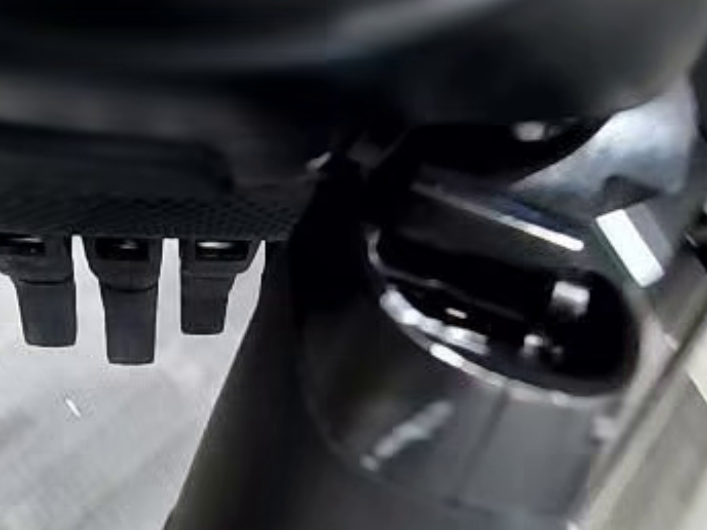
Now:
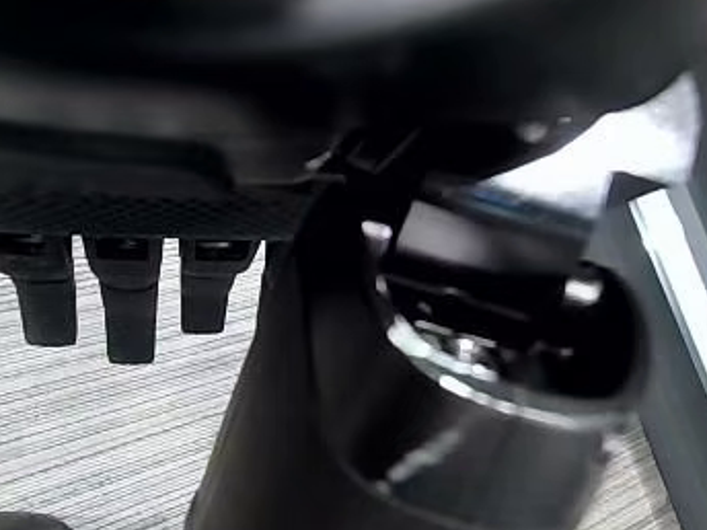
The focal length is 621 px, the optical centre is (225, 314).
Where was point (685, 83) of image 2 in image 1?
on the gripper
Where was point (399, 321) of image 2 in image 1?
on the gripper
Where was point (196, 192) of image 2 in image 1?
on the gripper
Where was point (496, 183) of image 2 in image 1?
moved
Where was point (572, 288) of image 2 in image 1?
on the gripper
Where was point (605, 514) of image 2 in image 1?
hidden
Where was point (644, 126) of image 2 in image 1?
moved
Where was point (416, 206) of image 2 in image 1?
moved
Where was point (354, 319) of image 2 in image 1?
on the gripper
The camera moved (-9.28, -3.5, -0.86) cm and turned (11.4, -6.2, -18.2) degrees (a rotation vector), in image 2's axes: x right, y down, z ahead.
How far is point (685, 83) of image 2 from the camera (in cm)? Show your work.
Match in image 1: it moves with the camera, so can't triangulate
Depth ≈ 6.3 cm
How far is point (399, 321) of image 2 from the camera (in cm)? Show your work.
Match in image 1: it moves with the camera, so can't triangulate
Depth ≈ 5.9 cm
